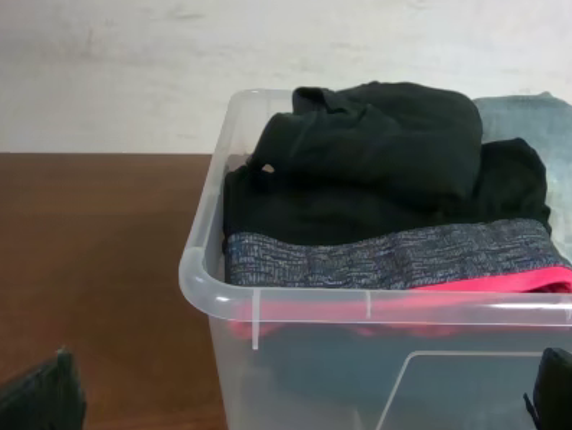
- the point at <66, 204> ↔ the point at <322, 234> distance (inches): 14
- the point at <303, 231> ↔ the point at <481, 423> distance (inches): 5
- the point at <88, 270> ↔ the point at <401, 310> distance (inches): 12
- the point at <66, 204> distance from viewpoint (inches): 19
- the point at <401, 310> depth (inches): 7
- distance from camera to the point at <435, 104> (inches): 12
